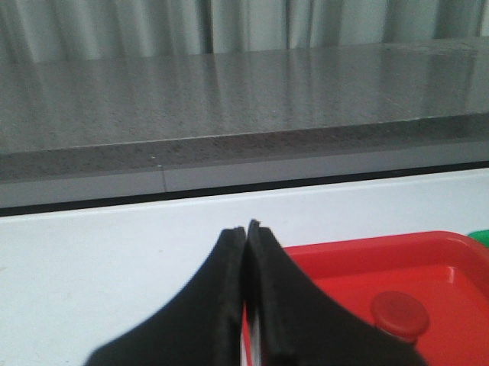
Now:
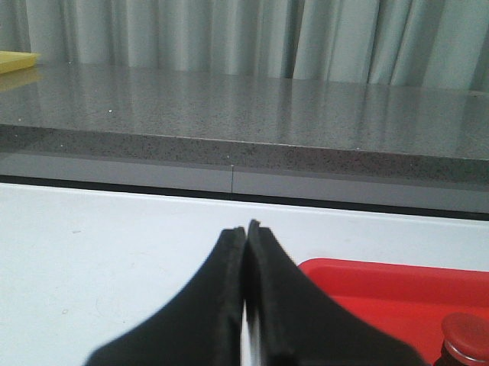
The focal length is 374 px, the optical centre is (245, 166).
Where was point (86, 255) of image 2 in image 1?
[14, 295]
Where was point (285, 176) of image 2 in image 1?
[216, 166]
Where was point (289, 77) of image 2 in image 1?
[210, 52]
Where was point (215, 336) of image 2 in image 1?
on the gripper
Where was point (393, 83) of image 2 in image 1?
[312, 45]
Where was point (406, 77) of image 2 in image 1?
[323, 37]
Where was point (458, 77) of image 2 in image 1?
[371, 30]
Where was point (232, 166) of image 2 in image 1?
[159, 166]
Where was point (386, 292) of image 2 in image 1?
[324, 270]
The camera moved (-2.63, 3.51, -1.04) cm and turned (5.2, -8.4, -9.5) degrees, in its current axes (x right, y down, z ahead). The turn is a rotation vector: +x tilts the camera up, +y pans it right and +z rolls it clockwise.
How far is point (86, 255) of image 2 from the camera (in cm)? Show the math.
In image 1: (14, 295)
Lens distortion: small
Corrected for the turn = (14, 295) rotated by (-5.2, 8.4, 9.5) degrees = (59, 288)
Shift in y = 288 − 255 = 33 px
Pixels from centre = 288 − 166 = 122 px
Depth = (focal length × move down − pixels from centre × move ahead) / shift = (374 × 3.51 − 122 × (-1.04)) / 33 = (1312.74 − (-126.88)) / 33 = 1439.62 / 33 = 43.6 cm
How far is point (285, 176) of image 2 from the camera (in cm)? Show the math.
In image 1: (216, 166)
Lens distortion: small
Corrected for the turn = (216, 166) rotated by (-5.2, 8.4, 9.5) degrees = (268, 200)
Shift in y = 200 − 176 = 24 px
Pixels from centre = 200 − 166 = 34 px
Depth = (focal length × move down − pixels from centre × move ahead) / shift = (374 × 3.51 − 34 × (-1.04)) / 24 = (1312.74 − (-35.36)) / 24 = 1348.1 / 24 = 56.2 cm
